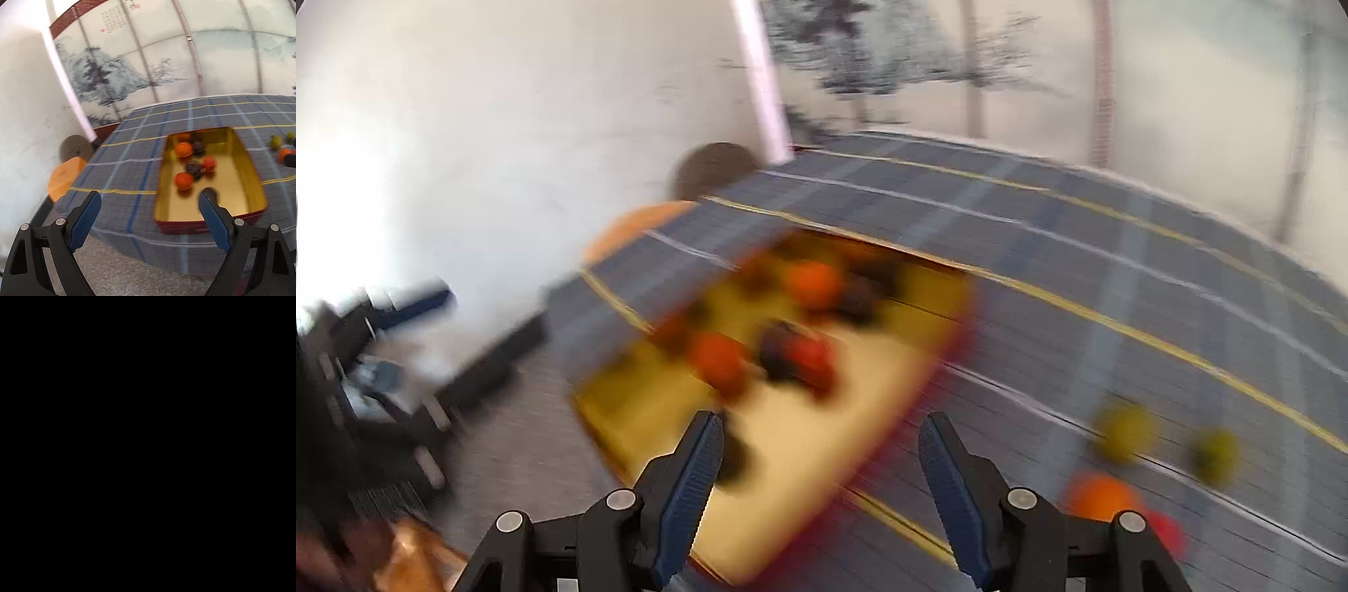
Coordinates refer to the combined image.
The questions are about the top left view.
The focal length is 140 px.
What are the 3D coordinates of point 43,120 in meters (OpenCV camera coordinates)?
(-1.164, -0.323, 1.221)

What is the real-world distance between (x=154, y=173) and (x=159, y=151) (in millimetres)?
88

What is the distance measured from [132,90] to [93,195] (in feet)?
4.544

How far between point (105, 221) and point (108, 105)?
1450 millimetres

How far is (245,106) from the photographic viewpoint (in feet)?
1.550

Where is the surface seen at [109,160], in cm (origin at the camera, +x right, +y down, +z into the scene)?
(-12.5, 4.1, 44.3)

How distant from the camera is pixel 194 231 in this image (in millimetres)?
178

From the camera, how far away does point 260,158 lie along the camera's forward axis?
0.251 m

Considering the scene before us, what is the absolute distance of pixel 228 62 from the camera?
2.449ft

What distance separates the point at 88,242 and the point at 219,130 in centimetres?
110.7

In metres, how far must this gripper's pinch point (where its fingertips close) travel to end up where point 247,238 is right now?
0.096

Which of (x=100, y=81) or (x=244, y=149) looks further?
(x=100, y=81)

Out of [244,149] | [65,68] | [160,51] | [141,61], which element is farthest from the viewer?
[65,68]

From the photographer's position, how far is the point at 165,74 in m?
1.081

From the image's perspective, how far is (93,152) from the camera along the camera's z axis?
1739 mm

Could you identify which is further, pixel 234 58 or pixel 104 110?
pixel 104 110

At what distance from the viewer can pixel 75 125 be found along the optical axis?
164.8 cm

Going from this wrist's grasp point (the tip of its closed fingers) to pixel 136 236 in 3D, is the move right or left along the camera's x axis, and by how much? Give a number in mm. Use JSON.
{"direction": "left", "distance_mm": 22}

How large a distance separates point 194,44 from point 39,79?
5.302ft

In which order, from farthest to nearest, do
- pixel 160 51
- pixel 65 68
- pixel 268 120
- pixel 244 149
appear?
pixel 65 68 → pixel 160 51 → pixel 268 120 → pixel 244 149

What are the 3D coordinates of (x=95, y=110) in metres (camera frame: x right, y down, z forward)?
(-0.636, -0.463, 1.595)

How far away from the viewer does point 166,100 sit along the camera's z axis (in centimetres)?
125.0

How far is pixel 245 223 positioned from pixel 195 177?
227mm

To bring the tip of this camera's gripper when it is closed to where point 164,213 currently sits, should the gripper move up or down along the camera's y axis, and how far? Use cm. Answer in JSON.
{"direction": "down", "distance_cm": 7.8}

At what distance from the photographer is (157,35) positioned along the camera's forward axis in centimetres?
86.6

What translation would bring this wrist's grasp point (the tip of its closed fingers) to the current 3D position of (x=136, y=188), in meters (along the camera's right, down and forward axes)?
(-0.027, 0.051, 0.181)

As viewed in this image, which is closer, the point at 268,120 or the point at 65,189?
the point at 268,120
